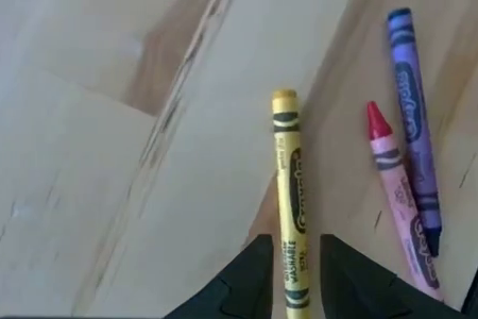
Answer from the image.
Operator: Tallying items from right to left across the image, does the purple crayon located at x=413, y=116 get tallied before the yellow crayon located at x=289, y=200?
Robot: yes
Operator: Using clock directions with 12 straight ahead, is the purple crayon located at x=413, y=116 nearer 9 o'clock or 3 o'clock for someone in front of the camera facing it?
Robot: 9 o'clock
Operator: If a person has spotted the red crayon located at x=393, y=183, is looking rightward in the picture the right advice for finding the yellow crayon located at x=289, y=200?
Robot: no
